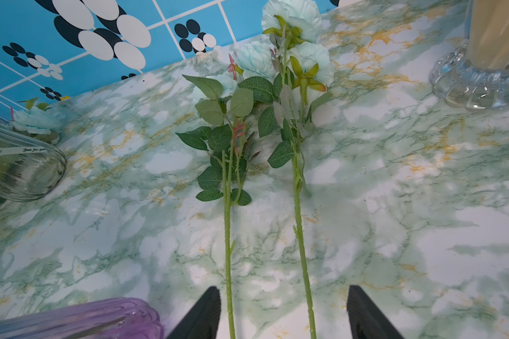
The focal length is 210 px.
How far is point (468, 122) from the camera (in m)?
0.234
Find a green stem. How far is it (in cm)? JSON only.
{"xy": [296, 167], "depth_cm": 21.8}
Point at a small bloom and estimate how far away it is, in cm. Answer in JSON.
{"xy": [252, 59], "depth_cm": 28.1}
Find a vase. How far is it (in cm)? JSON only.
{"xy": [482, 75], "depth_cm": 22.7}
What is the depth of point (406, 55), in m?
0.298
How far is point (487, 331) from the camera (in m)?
0.159
